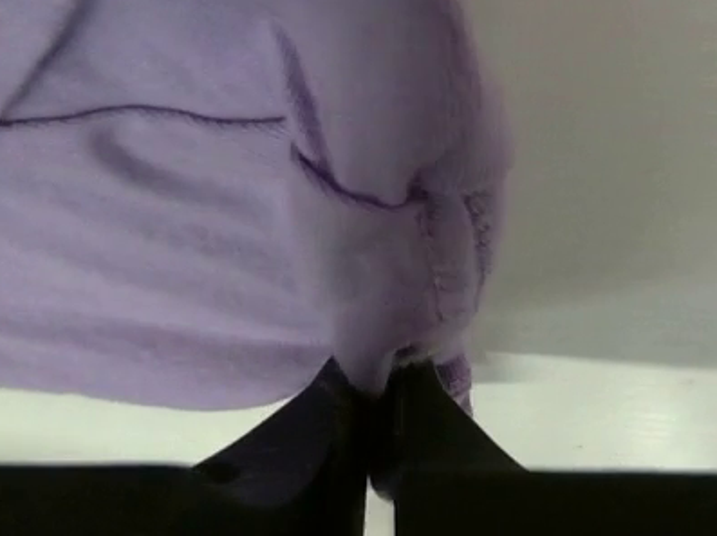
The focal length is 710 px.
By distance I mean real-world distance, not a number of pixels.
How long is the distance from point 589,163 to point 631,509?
76mm

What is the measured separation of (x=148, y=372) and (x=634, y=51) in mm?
144

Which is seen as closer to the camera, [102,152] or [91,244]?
[102,152]

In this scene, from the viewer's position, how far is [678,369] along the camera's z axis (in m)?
0.140

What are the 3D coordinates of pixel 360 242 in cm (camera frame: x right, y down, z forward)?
(0.0, -0.4, 12.1)

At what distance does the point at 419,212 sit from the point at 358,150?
0.050ft

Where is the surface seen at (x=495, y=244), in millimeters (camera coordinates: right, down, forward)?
(23, -4, 120)

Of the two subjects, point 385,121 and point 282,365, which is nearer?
point 385,121

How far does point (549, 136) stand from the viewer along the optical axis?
9.7cm

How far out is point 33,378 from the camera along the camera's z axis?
206 mm

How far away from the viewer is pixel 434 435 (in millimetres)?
88

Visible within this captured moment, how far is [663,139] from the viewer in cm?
9.3

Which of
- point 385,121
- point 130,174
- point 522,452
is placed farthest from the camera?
point 522,452

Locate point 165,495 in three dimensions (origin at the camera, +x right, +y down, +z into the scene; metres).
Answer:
(-0.009, 0.011, 0.034)

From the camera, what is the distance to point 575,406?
0.536ft

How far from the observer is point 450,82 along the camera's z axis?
0.308 ft

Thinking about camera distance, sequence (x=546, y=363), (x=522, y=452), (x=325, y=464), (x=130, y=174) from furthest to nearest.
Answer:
(x=522, y=452)
(x=546, y=363)
(x=130, y=174)
(x=325, y=464)

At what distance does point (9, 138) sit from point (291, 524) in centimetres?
10.1

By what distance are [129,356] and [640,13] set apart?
145 mm

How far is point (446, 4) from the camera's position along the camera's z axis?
84mm

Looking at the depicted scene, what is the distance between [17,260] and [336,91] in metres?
0.089

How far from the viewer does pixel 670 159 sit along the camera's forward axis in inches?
3.78

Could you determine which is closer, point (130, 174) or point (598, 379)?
point (130, 174)
